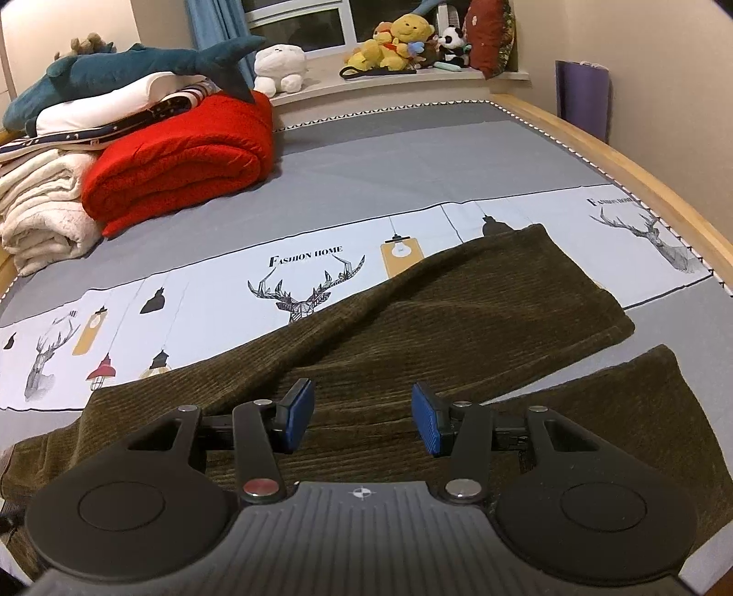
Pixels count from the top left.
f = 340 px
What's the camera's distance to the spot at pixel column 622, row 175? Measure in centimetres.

Roughly 57.7 centimetres.

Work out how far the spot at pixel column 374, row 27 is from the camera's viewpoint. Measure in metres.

Roughly 1.563 metres.

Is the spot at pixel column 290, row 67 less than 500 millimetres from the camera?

Nope.

